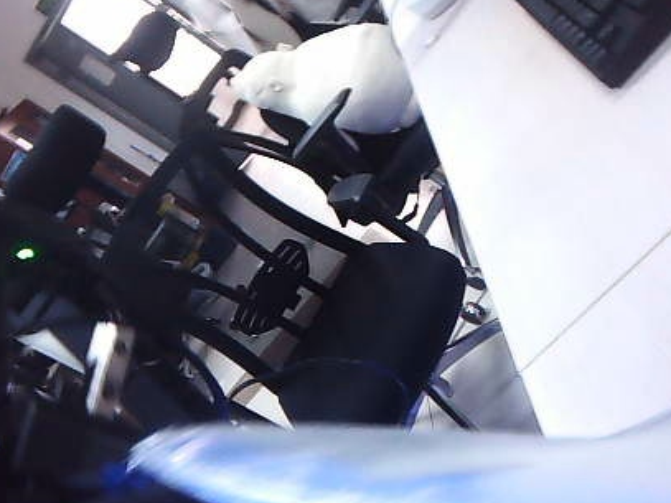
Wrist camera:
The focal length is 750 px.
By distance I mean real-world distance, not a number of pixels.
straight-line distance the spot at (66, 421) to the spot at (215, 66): 2.47 metres.
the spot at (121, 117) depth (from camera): 6.21 metres.
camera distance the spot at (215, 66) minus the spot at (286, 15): -0.40 metres.
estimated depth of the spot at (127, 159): 6.18 metres.
